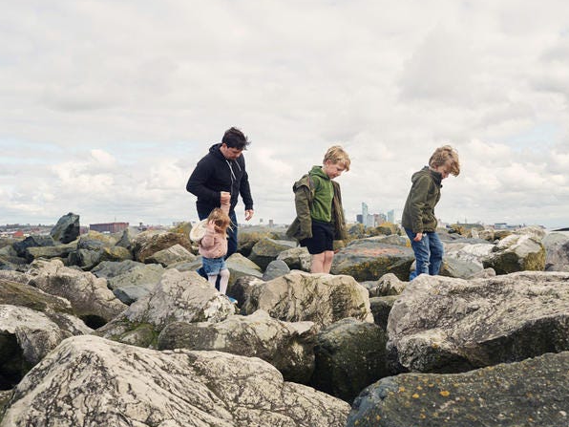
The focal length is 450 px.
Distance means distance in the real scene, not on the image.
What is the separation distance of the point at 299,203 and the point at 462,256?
7575mm

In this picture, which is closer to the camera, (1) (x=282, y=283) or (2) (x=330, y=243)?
(1) (x=282, y=283)

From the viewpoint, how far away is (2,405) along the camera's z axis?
3931 mm

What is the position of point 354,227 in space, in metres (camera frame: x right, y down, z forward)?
(6.40, 1.31, 41.45)

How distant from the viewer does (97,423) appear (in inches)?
100

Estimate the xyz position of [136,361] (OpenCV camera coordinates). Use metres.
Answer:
(-1.03, 1.03, 3.14)

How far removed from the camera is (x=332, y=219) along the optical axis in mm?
8758

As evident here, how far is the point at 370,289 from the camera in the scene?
9560 millimetres

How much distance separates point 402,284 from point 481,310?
4.86 m

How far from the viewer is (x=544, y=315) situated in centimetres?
375

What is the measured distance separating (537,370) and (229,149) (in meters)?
5.67

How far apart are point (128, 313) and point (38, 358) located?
3.98 ft

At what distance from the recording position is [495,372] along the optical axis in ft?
9.74

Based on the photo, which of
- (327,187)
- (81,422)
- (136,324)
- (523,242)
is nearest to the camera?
(81,422)

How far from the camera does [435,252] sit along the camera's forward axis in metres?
9.34

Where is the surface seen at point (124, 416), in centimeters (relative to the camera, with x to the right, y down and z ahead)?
(-92, 117, 259)

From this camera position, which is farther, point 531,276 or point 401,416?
point 531,276

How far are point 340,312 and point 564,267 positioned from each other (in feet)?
29.4

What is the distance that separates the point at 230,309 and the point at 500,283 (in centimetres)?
322

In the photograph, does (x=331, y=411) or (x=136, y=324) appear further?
(x=136, y=324)

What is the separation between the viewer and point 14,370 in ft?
18.1

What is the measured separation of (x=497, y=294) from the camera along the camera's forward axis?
178 inches

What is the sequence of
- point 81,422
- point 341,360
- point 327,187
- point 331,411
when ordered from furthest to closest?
1. point 327,187
2. point 341,360
3. point 331,411
4. point 81,422
